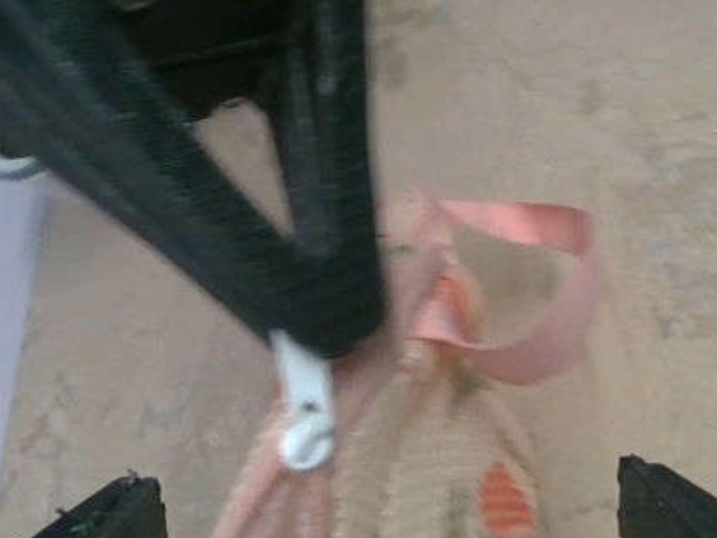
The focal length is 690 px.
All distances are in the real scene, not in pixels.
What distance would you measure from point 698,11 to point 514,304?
18.0 cm

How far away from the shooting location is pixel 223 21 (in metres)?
0.120

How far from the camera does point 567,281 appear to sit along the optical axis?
32.6 cm

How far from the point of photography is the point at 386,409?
4.81 inches

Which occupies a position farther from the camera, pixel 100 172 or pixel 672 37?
pixel 672 37

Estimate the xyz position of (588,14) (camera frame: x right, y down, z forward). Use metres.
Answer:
(0.134, -0.149, 0.395)

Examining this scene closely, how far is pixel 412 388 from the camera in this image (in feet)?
0.421

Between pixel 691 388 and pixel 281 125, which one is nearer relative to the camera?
pixel 281 125

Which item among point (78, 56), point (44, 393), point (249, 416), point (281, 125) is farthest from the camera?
point (44, 393)

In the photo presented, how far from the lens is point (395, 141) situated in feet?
1.521

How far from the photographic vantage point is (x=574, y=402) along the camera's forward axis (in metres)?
0.312

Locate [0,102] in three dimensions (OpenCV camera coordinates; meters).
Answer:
(-0.063, -0.030, 0.123)

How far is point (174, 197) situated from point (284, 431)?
0.135 feet

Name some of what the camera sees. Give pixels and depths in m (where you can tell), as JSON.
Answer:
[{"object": "bag", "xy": [463, 512]}, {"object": "black wedge", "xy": [314, 286], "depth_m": 0.112}]

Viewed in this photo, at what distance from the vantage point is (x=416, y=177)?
0.437 metres

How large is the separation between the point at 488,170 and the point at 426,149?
0.055 meters

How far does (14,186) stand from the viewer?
0.814 metres

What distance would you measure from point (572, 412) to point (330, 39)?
0.792 feet
